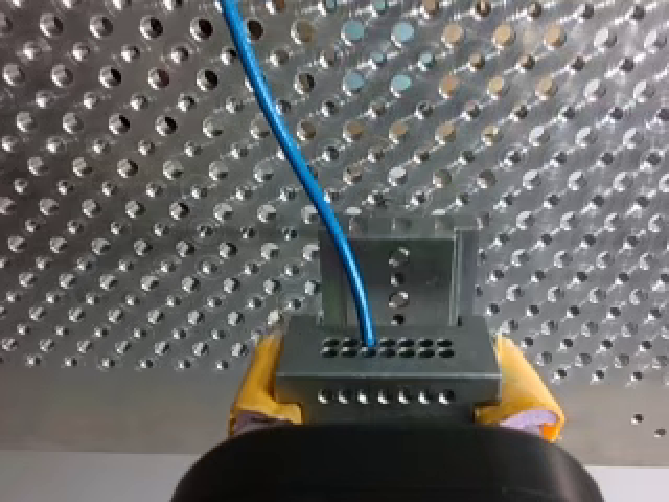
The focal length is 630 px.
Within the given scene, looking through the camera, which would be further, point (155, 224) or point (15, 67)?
point (155, 224)

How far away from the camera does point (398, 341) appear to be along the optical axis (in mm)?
120

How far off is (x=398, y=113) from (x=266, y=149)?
0.060 m

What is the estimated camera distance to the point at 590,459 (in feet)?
1.166

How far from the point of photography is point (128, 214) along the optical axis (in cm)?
30.2

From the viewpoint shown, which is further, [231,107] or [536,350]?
[536,350]

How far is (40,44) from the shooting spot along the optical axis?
0.880 ft

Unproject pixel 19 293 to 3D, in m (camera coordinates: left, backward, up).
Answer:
(0.157, -0.329, -0.022)

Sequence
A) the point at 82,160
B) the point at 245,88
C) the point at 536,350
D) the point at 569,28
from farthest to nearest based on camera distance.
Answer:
the point at 536,350 → the point at 82,160 → the point at 245,88 → the point at 569,28

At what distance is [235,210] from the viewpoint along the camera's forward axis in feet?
0.975

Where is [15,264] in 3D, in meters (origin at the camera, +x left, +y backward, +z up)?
(0.155, -0.320, -0.007)

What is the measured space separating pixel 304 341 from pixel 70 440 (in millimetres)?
308

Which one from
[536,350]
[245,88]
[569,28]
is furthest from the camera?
[536,350]

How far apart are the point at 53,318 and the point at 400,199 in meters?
0.189

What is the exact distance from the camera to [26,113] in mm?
283

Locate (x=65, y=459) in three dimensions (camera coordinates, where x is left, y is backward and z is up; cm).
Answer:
(15.9, -38.5, -12.4)

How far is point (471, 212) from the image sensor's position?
288 mm

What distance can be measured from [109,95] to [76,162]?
3.7 centimetres

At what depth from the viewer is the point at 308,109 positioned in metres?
0.271

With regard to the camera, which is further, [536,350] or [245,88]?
[536,350]

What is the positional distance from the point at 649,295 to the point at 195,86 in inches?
9.18

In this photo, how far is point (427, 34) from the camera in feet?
0.829

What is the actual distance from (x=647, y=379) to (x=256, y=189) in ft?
0.744
